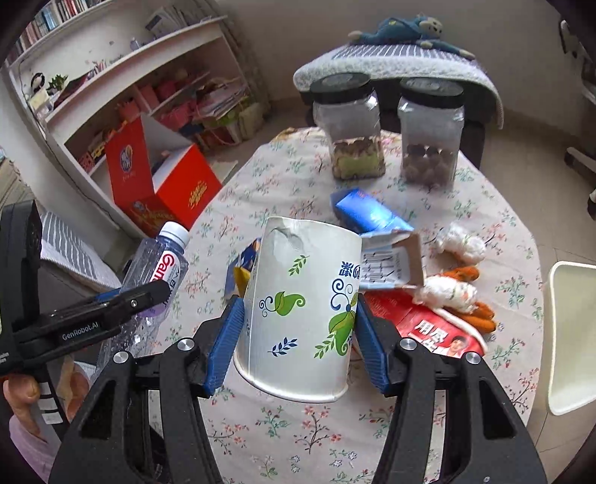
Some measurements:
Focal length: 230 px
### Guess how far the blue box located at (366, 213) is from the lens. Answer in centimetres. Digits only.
25.6

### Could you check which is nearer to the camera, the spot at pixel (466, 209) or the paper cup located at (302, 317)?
paper cup located at (302, 317)

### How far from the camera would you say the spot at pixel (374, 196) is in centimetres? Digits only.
33.6

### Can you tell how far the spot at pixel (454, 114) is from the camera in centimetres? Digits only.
21.2

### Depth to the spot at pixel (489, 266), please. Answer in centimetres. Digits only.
21.7

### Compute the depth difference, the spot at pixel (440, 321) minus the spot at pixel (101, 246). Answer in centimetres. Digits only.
-81.5

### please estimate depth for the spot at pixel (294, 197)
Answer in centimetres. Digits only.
38.8

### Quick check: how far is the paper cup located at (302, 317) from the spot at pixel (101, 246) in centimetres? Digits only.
146.1

